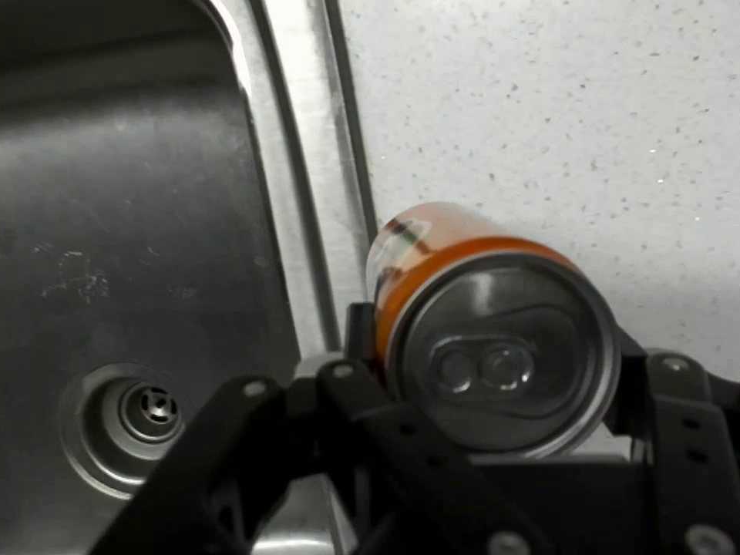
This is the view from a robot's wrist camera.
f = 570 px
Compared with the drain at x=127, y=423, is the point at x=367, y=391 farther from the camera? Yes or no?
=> no
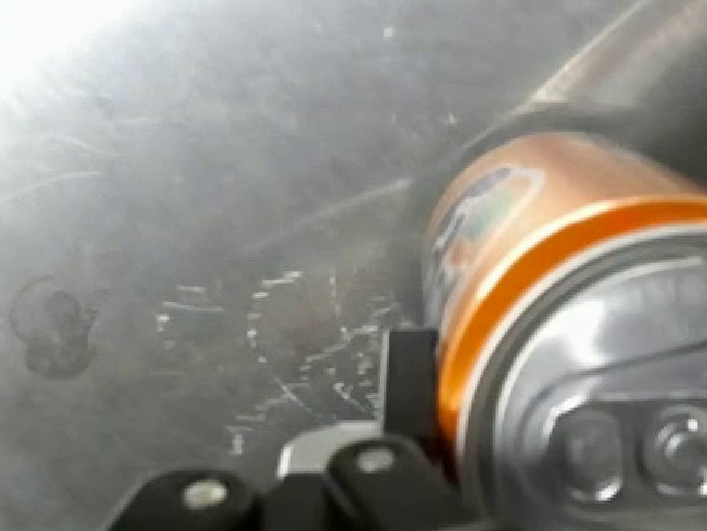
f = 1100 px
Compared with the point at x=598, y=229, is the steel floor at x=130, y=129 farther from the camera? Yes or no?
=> yes
